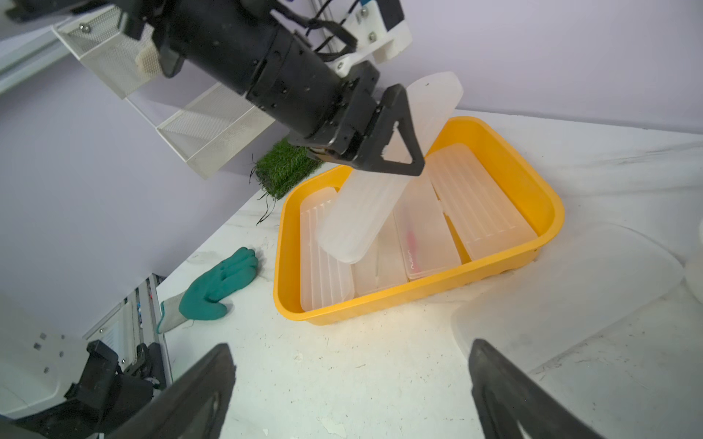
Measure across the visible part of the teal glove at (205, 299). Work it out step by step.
Physical span ≈ 22.9 cm
Edges: (159, 332), (258, 263)
Span in the image = √((258 − 159)² + (332 − 263)²) = 121 px
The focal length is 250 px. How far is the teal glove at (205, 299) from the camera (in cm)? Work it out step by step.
Depth = focal length × physical span / span in the image = 250 × 22.9 / 121 = 47.3 cm
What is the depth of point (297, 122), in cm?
21.2
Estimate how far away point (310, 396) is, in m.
0.31
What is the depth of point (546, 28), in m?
0.37
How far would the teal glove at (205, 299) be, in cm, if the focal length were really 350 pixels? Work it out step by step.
Depth = focal length × physical span / span in the image = 350 × 22.9 / 121 = 66.2 cm
